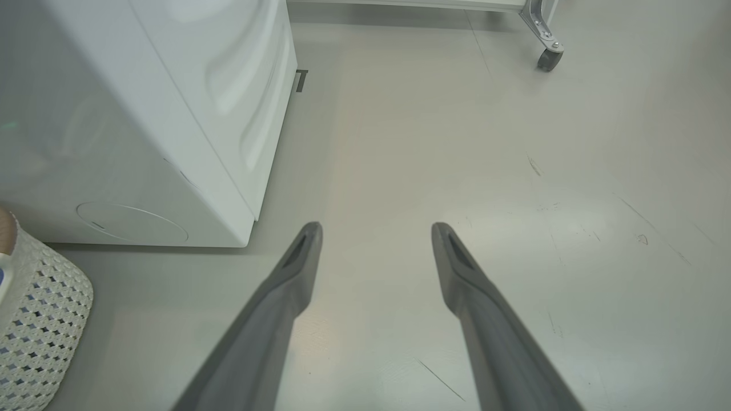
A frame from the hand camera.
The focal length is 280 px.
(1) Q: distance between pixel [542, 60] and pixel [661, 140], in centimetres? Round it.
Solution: Around 30 cm, point to point.
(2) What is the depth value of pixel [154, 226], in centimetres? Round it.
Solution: About 31 cm.
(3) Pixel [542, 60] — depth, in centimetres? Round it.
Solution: The camera is 64 cm from pixel [542, 60].
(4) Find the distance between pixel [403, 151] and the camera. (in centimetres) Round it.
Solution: I'd say 50 cm.
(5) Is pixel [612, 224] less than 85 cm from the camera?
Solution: Yes.
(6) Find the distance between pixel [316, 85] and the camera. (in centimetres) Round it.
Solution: It's about 61 cm away.
